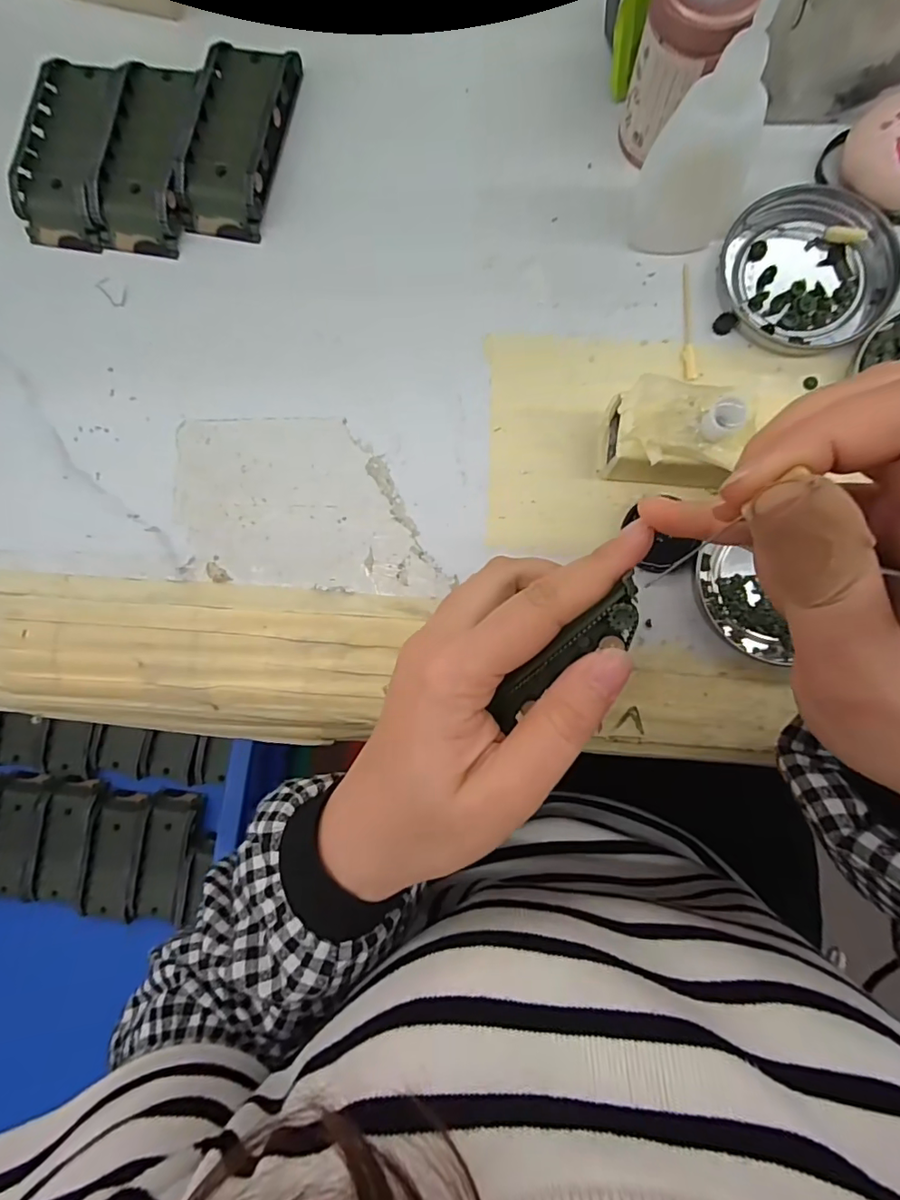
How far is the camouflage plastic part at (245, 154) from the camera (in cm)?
26.8
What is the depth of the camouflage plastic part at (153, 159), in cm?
27.2
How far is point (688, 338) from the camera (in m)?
0.250
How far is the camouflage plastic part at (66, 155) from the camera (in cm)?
27.6
